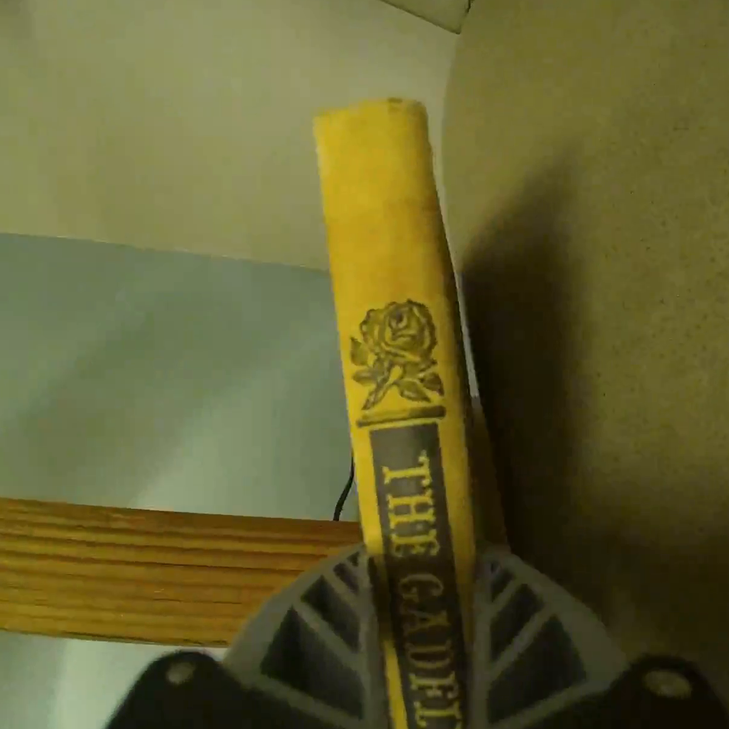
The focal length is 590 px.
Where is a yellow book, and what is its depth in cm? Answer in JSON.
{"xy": [391, 272], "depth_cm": 12.5}
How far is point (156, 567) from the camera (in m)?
0.478
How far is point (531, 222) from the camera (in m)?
0.186
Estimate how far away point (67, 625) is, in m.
0.459
